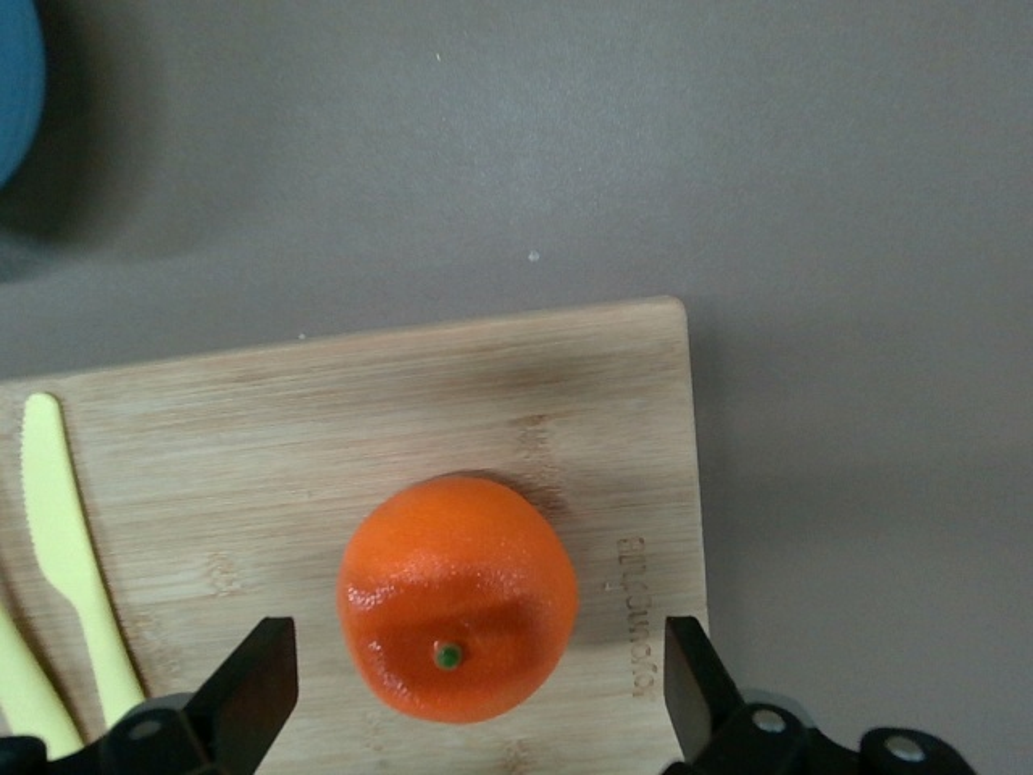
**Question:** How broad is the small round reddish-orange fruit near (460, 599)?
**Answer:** 7.0 cm

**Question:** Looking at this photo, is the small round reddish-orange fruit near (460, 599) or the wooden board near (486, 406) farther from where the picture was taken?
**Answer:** the wooden board

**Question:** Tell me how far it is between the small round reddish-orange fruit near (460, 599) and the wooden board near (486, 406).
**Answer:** 7.0 cm

